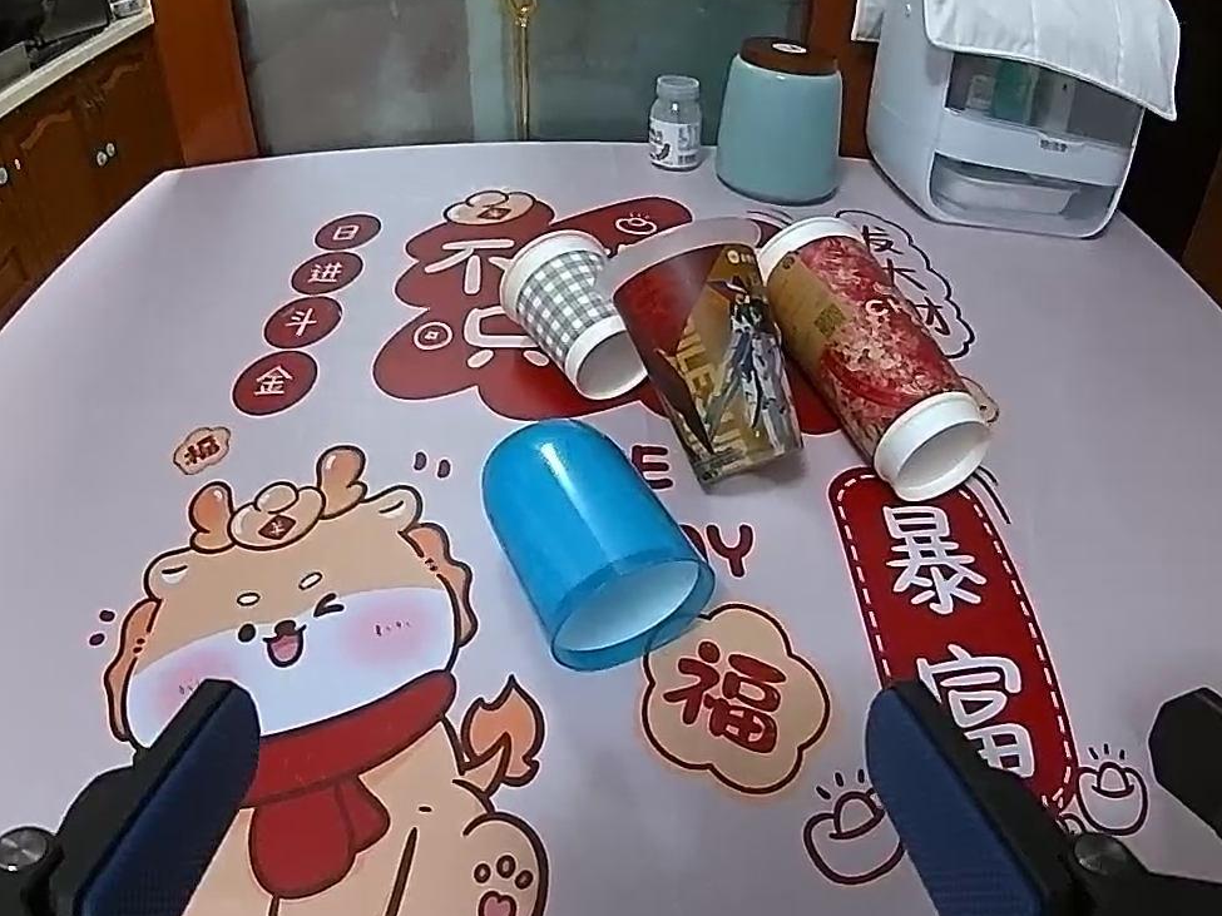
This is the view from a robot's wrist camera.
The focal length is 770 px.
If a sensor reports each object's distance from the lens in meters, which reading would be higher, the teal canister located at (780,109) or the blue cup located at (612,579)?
the teal canister
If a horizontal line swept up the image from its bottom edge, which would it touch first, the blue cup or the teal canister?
the blue cup
